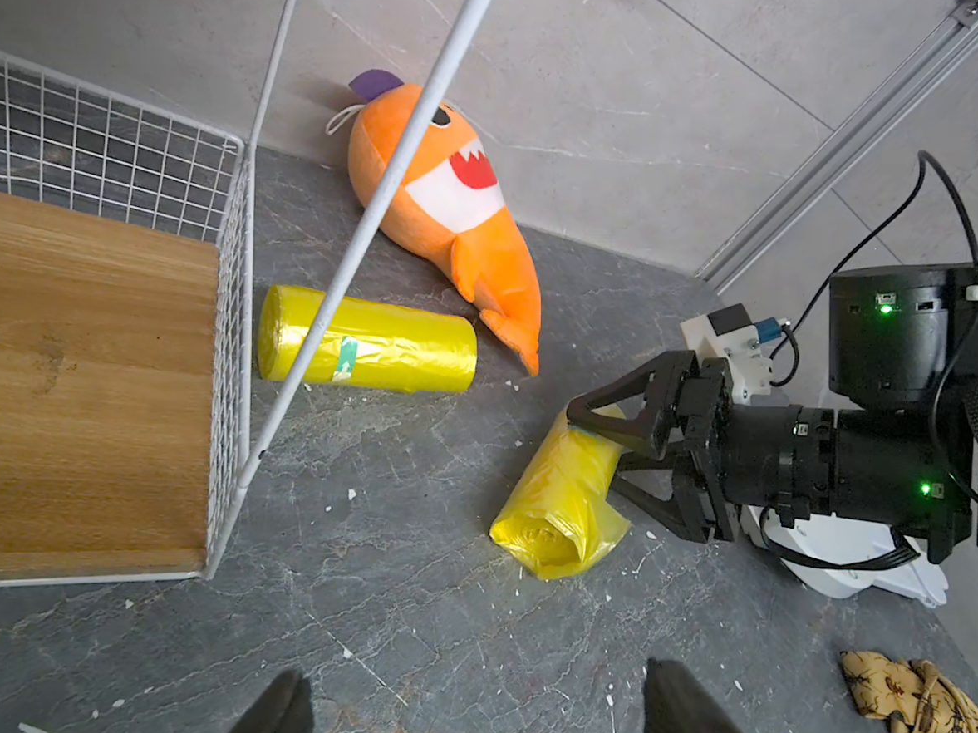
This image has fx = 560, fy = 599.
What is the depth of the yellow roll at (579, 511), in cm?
32.3
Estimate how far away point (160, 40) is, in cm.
40.7
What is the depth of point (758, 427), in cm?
31.1
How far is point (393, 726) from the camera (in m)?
0.250
